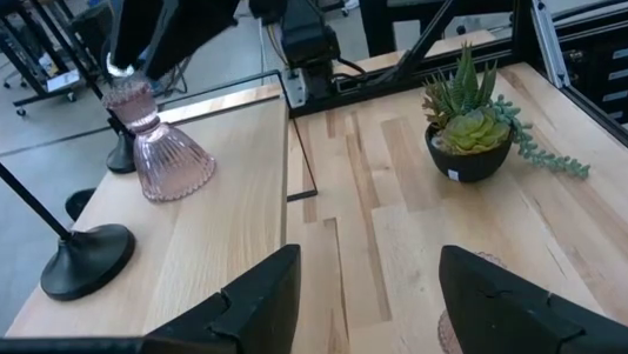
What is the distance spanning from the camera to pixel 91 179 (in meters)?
2.52

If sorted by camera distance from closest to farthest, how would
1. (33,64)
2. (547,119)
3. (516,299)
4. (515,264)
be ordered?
(516,299) → (515,264) → (547,119) → (33,64)

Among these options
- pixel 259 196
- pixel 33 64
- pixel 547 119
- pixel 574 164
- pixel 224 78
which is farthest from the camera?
pixel 33 64

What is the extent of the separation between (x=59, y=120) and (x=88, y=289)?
387.6cm

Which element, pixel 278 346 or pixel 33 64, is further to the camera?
pixel 33 64

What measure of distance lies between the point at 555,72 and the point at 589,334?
0.62 m

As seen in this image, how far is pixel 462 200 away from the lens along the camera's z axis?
438mm

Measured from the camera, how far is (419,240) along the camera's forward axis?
16.22 inches

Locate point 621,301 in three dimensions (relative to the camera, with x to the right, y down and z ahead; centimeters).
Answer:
(26.2, 10.6, 30.0)

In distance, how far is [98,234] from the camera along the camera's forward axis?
0.985ft

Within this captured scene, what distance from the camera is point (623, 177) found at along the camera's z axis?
1.309ft

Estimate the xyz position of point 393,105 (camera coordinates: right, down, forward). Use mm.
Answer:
(136, -121, 647)

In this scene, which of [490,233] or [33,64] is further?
[33,64]

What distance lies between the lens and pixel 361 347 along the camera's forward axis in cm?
33.6

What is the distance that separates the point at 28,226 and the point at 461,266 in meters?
2.78

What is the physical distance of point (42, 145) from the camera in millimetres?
3165

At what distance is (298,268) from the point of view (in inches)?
3.87

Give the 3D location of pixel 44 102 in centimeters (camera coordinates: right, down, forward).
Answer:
(-269.1, -73.5, 398.4)

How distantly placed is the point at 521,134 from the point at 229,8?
347 millimetres

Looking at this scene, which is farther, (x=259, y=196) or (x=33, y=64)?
(x=33, y=64)

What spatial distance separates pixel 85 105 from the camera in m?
3.66

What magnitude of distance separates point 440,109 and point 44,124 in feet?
13.18

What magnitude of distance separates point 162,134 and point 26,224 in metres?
2.54
